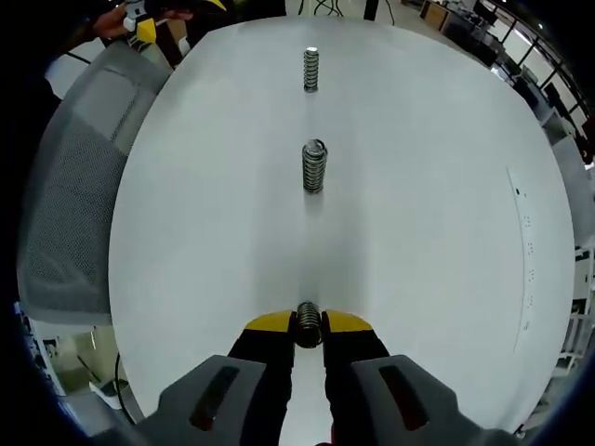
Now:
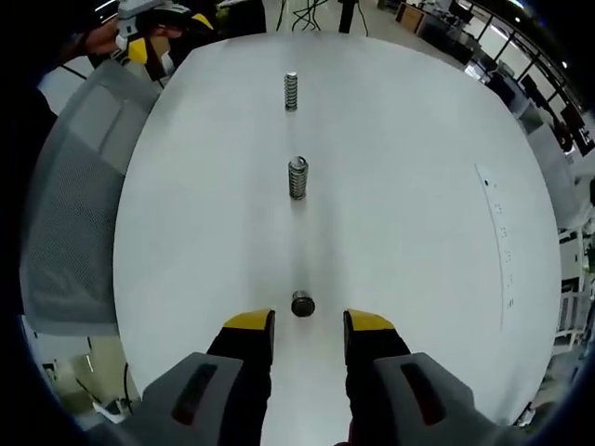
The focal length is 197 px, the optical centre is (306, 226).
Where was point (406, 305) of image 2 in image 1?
[425, 317]
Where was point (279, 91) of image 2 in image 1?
[297, 71]
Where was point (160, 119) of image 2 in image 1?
[169, 102]
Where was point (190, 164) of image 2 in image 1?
[196, 148]
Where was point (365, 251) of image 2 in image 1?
[387, 255]
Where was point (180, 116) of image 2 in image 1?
[191, 98]
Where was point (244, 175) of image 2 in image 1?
[255, 161]
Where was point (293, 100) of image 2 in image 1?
[313, 80]
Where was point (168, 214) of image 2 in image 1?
[171, 201]
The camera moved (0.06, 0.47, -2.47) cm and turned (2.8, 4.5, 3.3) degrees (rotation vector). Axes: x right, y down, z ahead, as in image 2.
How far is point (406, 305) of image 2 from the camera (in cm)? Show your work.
Same point in image 1: (425, 317)
Lens distortion: too large to triangulate
Depth ~ 17.6 cm
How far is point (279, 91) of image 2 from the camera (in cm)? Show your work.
Same point in image 1: (297, 71)
Lens distortion: too large to triangulate
Depth ~ 24.1 cm
